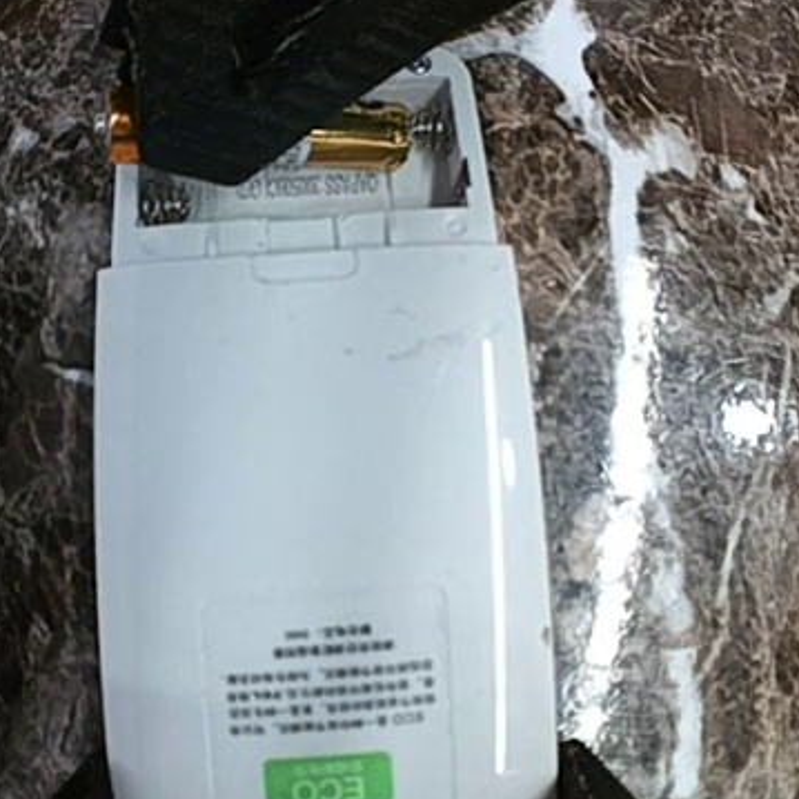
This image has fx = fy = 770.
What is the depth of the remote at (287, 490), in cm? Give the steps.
Actual span ≈ 5.3 cm
Endpoints: (94, 499), (539, 479)
Apparent span = √((539 − 94)² + (499 − 479)²) = 445 px
Distance from the camera = focal length × actual span ÷ apparent span = 770 × 5.3 ÷ 445 = 9.2 cm
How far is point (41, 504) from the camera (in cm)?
10.5
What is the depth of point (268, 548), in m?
0.087
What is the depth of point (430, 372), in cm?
9.2
